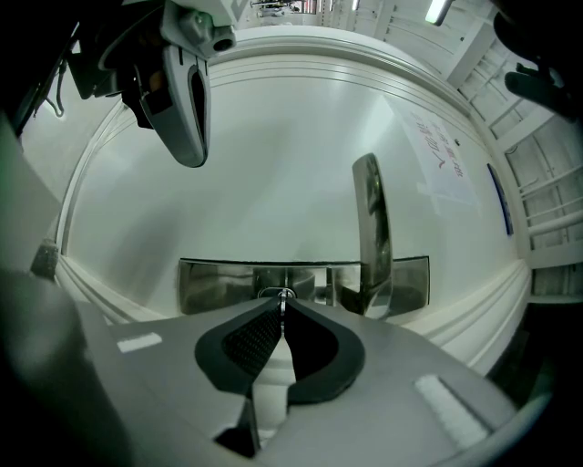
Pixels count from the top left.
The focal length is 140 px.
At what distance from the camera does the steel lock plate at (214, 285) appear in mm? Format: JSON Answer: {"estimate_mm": 134}
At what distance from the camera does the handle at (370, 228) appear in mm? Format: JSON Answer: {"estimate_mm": 90}
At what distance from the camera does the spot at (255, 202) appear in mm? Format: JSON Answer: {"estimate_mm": 163}
